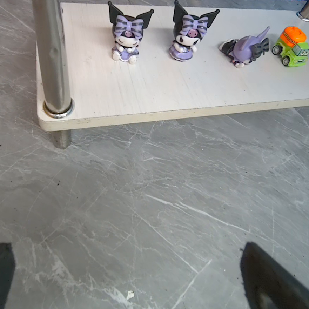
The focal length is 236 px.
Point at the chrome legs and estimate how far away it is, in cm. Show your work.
Pixel: (50, 25)
Edge pixels: (34, 17), (61, 14)
Size in pixels = √((61 − 34)² + (17 − 14)²) = 27 px
Physical size ≈ 1.8 cm
Distance from the camera = focal length × physical size ÷ size in pixels = 236 × 1.8 ÷ 27 = 15.7 cm
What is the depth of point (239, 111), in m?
0.30
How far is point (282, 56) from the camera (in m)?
0.35
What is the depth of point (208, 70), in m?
0.31
